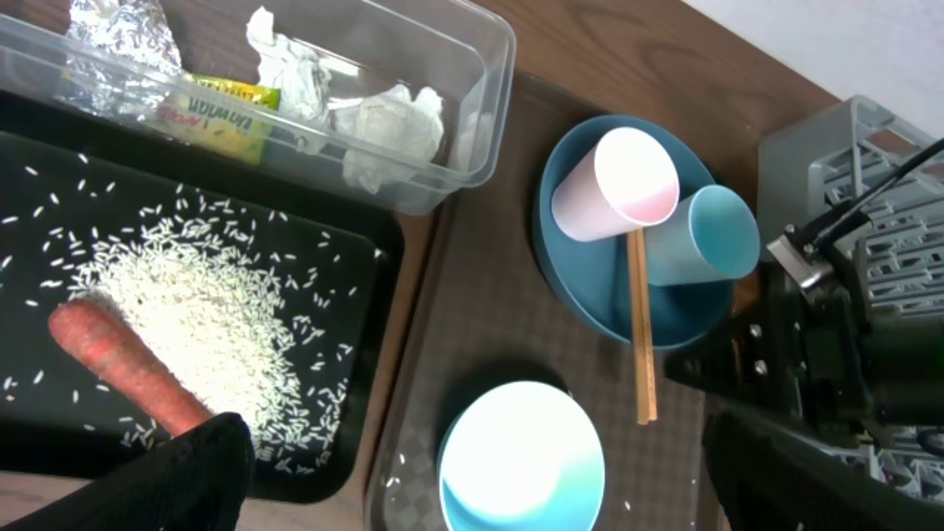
<question>What is the current distance between the fingertips and the black tray at <145, 162>?
A) 198 mm
B) 319 mm</question>
<answer>B</answer>
<question>Depth reading at the brown tray at <496, 334>?
A) 700 mm
B) 377 mm</question>
<answer>B</answer>
<question>how far do the fingers have to go forward to get to the pink cup
A) 273 mm
B) 125 mm
C) 185 mm</question>
<answer>A</answer>
<question>How far do the fingertips need to slide left or right to match up with the chopstick?
A) left 118 mm
B) right 118 mm</question>
<answer>B</answer>
<question>What's the remaining forward stroke to the chopstick?
A) 180 mm
B) 92 mm</question>
<answer>A</answer>
